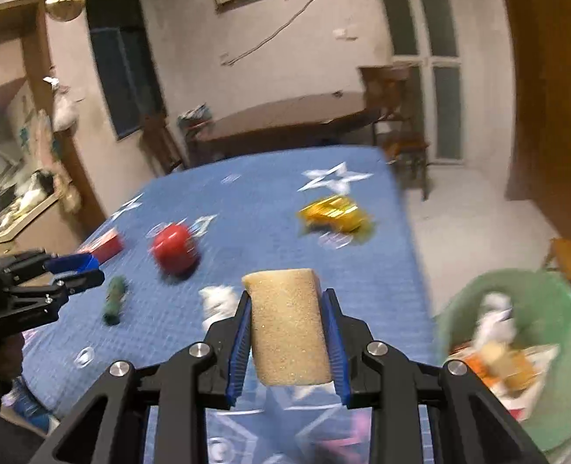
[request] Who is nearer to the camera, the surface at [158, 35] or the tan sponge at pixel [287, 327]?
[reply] the tan sponge at pixel [287, 327]
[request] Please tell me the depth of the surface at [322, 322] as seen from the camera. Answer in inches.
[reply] 3.9 in
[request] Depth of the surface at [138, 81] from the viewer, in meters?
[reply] 1.788 m
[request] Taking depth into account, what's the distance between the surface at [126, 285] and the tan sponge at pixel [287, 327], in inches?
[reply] 15.9 in
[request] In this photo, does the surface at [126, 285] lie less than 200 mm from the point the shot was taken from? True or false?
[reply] false
